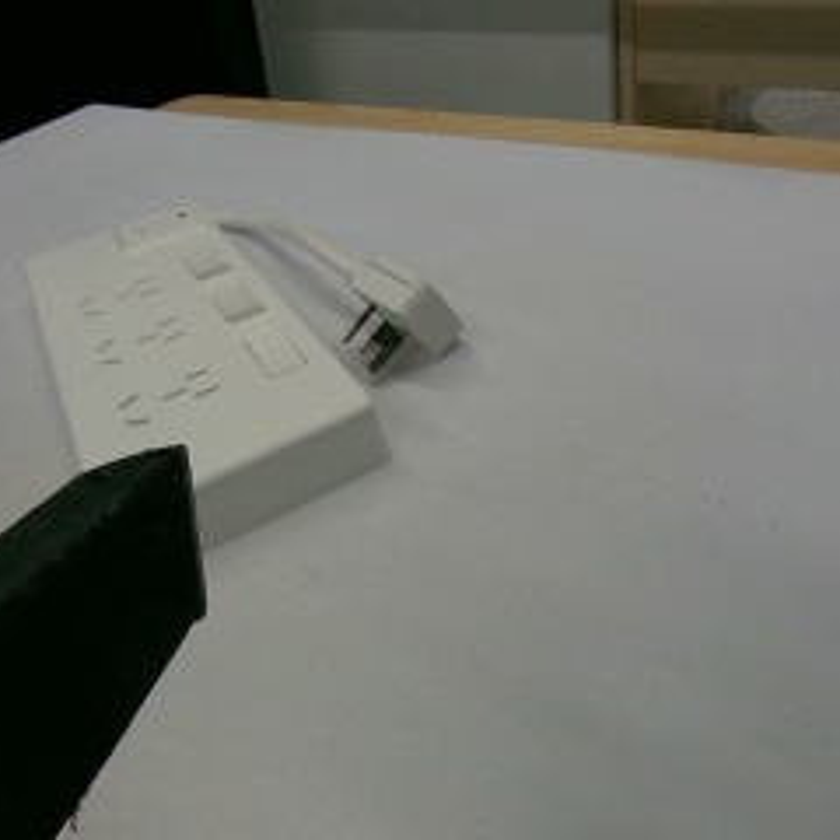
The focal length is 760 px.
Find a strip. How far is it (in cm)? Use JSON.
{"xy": [194, 369], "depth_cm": 25.9}
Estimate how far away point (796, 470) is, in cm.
22.2
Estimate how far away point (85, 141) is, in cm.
57.2
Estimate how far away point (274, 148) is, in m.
0.502
